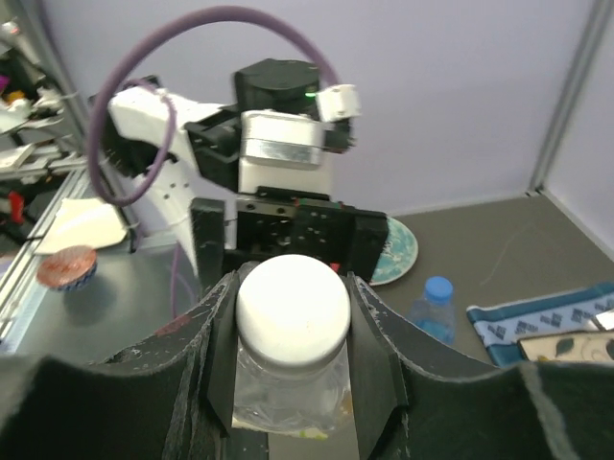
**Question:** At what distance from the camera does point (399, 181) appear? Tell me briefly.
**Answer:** 91.9 centimetres, roughly.

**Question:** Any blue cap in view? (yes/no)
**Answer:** Yes

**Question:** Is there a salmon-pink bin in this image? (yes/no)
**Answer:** No

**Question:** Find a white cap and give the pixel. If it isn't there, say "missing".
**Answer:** (294, 310)

